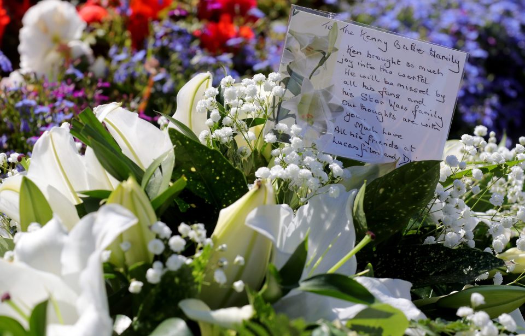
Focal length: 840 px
* **the floral tribute card at (368, 89)/the lily bud at (239, 247) closer to camera:** The lily bud.
* **object width the floral tribute card at (368, 89):** 135 mm.
* **the lily bud at (239, 247) grip opening:** 35 mm.
* **the green leaf at (432, 264) distance to camera:** 574 mm.
* **dist the small white flower cluster at (300, 163) to the floral tribute card at (368, 89):** 101 mm.
